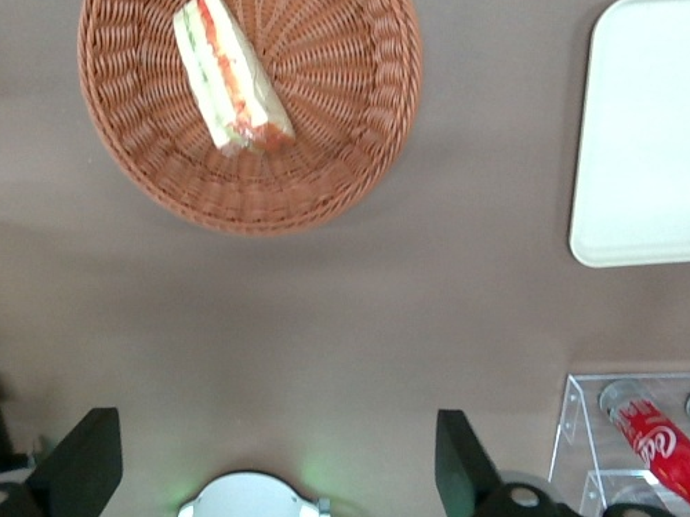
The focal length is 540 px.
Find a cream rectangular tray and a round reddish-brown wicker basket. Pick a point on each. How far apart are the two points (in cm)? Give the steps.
Cream rectangular tray: at (678, 130), depth ≈ 52.5 cm
Round reddish-brown wicker basket: at (347, 130), depth ≈ 51.4 cm
Gap across the image ≈ 32.8 cm
Depth gap = 52.5 − 51.4 = 1.1 cm
Total distance = √(gap across the image² + depth gap²) = √(32.8² + 1.1²) = 32.8 cm
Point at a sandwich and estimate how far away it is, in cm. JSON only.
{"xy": [229, 73], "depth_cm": 41.6}
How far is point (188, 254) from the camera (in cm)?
58.2
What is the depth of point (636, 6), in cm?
48.2
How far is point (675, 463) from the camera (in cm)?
53.1
